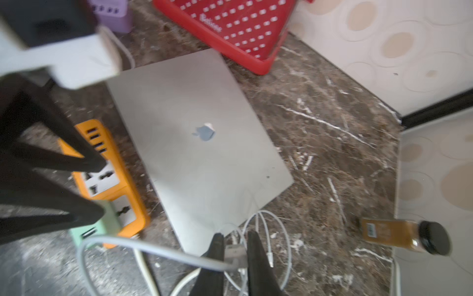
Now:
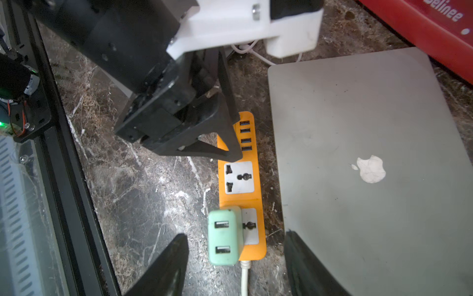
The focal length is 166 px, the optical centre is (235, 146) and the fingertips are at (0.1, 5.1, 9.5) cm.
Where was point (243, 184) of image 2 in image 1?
[107, 181]
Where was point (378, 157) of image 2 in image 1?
[208, 122]
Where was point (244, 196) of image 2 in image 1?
[111, 190]
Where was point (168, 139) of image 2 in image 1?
out of view
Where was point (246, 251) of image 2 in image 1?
[126, 230]
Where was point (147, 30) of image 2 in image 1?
out of view
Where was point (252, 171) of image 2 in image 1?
[113, 167]
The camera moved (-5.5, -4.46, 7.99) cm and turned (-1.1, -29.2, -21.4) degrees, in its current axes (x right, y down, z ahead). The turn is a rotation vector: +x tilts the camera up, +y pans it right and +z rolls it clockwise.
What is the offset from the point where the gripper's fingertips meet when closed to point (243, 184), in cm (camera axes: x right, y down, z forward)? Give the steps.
In image 1: (107, 181)
Lens distortion: small
Corrected for the turn = (107, 181) rotated by (1.1, 29.2, 21.4) degrees = (207, 146)
Parallax in y = 146 - 184 = -38 px
Pixels from centre = 146 - 146 = 0 px
Depth = (focal length * move down - pixels from centre * move ahead) / parallax = (166 * (-4.46) - 0 * 7.99) / (-38) = (-740.36 - 0) / (-38) = -740.36 / (-38) = 19.5 cm
Right of the camera ≈ 0.9 cm
Down from the camera ≈ 4.2 cm
Offset = (right, down, depth) - fingertips = (0.9, 4.2, 19.5) - (0.1, 5.1, 9.5) = (0.8, -0.9, 10.0) cm
Between the fingers? no
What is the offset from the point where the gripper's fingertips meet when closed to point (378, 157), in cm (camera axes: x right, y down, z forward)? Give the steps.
In image 1: (208, 122)
Lens distortion: small
Corrected for the turn = (208, 122) rotated by (1.1, 29.2, 21.4) degrees = (306, 125)
Parallax in x = 306 - 378 = -72 px
Pixels from centre = 306 - 235 = 71 px
Depth = (focal length * move right - pixels from centre * move ahead) / parallax = (166 * (-5.5) - 71 * 7.99) / (-72) = (-913 - 567.29) / (-72) = -1480.29 / (-72) = 20.6 cm
Right of the camera = (x - centre x) * depth / focal length = (378 - 235) * 20.6 / 166 = 17.7 cm
Down from the camera = (y - centre y) * depth / focal length = (157 - 146) * 20.6 / 166 = 1.4 cm
Offset = (right, down, depth) - fingertips = (17.7, 1.4, 20.6) - (0.1, 5.1, 9.5) = (17.6, -3.7, 11.1) cm
Between the fingers? no
